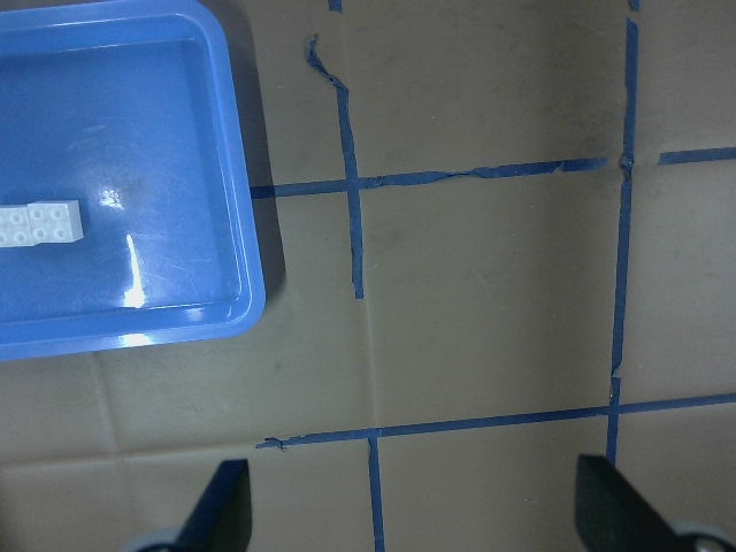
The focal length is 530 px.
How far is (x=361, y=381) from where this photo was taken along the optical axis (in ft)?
1.65

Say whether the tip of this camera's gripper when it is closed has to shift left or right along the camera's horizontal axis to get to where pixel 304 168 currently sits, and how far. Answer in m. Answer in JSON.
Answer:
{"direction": "left", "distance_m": 0.067}

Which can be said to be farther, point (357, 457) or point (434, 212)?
point (357, 457)

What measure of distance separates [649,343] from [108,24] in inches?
20.98

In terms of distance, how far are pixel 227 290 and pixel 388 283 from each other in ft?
0.47

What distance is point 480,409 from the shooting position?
518 millimetres

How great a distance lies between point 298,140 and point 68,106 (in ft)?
0.61

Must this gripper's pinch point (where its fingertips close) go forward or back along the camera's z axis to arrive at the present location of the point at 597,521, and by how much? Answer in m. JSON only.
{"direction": "back", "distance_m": 0.029}

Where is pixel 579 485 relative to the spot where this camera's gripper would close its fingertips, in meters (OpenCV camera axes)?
(0.044, -0.002, -0.017)

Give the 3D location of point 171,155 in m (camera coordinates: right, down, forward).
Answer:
(-0.164, -0.099, 0.441)

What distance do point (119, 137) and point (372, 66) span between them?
21.4 centimetres

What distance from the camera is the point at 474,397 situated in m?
0.51

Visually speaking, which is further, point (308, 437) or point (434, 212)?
point (308, 437)

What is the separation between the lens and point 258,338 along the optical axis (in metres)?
0.49

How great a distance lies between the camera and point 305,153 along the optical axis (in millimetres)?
445

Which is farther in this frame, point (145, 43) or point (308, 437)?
point (308, 437)

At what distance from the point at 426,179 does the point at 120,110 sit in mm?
255

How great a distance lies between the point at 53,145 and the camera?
1.427 ft

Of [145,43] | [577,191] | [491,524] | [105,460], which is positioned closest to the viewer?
[145,43]

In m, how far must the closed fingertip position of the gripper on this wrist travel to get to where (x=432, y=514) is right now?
0.43

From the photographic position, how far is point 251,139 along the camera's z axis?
0.44 meters

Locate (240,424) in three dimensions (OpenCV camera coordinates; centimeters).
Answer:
(-12.4, 14.3, 51.2)

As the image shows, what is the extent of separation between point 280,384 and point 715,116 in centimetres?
45.0

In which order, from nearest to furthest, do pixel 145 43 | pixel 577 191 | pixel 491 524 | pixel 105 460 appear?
pixel 145 43 < pixel 577 191 < pixel 105 460 < pixel 491 524

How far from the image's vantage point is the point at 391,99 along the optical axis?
0.44m

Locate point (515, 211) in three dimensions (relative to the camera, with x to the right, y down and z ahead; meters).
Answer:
(0.127, -0.057, 0.467)

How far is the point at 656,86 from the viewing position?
444 millimetres
